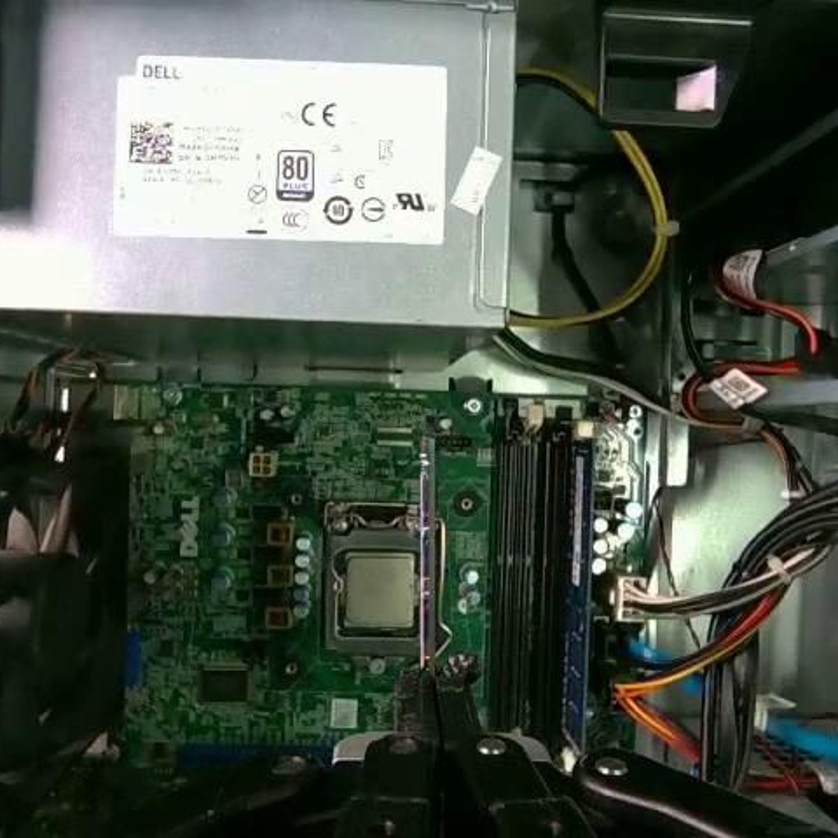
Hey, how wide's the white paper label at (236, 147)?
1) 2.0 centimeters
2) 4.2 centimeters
2

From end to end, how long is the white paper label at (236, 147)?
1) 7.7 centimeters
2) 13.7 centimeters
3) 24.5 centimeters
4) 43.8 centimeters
1

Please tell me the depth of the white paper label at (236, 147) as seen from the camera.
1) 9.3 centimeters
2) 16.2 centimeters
2

